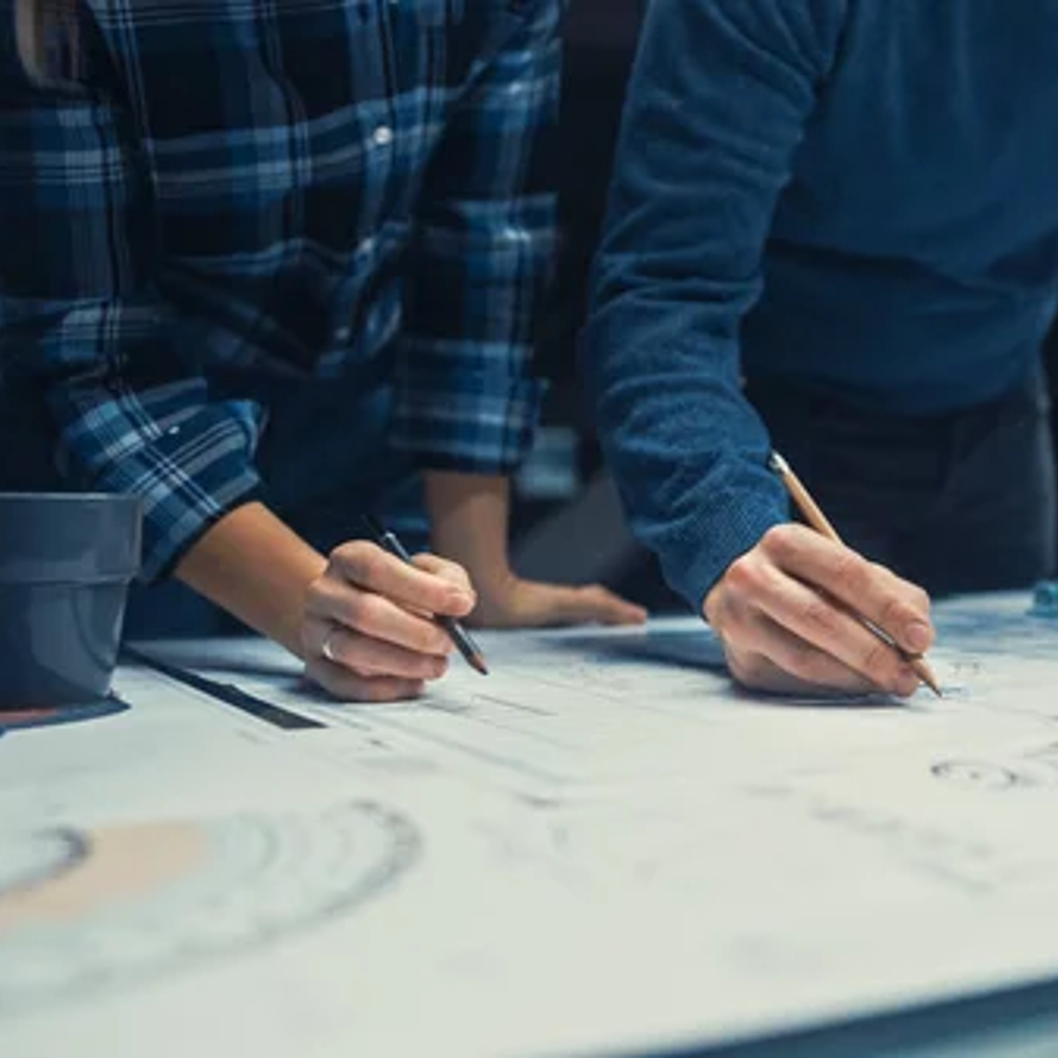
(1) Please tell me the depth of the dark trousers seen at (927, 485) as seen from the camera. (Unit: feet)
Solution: ~5.8 ft
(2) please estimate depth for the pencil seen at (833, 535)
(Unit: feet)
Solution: ~3.8 ft
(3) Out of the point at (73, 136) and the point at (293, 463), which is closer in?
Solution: the point at (73, 136)
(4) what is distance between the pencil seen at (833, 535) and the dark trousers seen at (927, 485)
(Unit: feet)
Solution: ~1.9 ft
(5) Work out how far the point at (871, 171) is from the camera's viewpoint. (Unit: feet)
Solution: ~4.8 ft
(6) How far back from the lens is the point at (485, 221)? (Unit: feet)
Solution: ~4.7 ft
